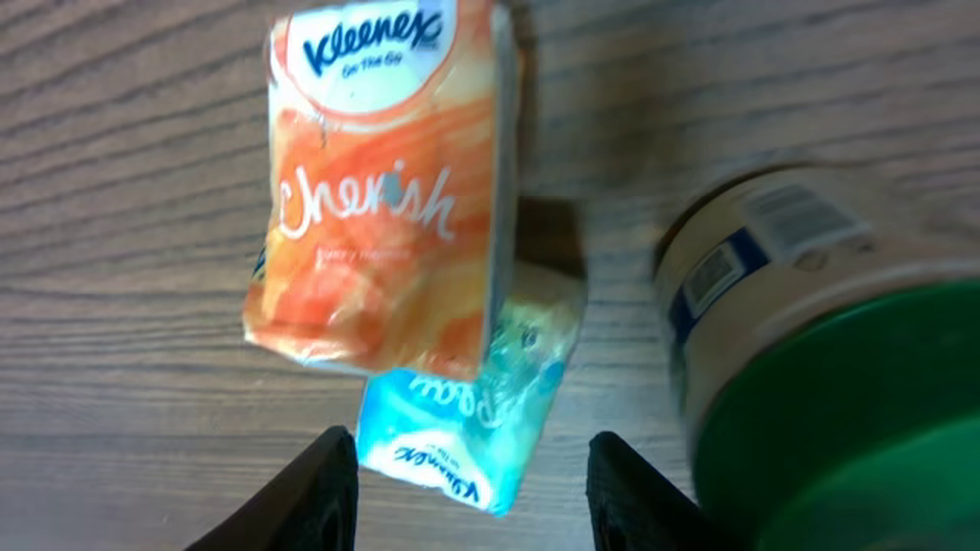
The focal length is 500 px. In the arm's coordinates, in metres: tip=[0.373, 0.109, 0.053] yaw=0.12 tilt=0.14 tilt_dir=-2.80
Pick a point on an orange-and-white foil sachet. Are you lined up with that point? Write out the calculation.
Orange-and-white foil sachet: at (378, 288)
Where the gripper would land: (503, 358)
Offset right in the image ~ -0.022 m
Offset up in the image ~ 0.030 m
Image right, in the arm's axes = (cos(yaw), sin(yaw)) = (cos(0.12), sin(0.12)) = (0.993, 0.120)
Image up, in the arm's axes = (-sin(yaw), cos(yaw)) = (-0.120, 0.993)
Move = offset right * image right + offset up * image up = -0.022 * (0.993, 0.120) + 0.030 * (-0.120, 0.993) = (-0.025, 0.027) m
Target = tip + move = (0.373, 0.109) + (-0.025, 0.027) = (0.348, 0.136) m
Length of the move = sqrt((-0.025)**2 + 0.027**2) = 0.037 m
Lined up (within 0.02 m)? 0.037 >= 0.02, so no
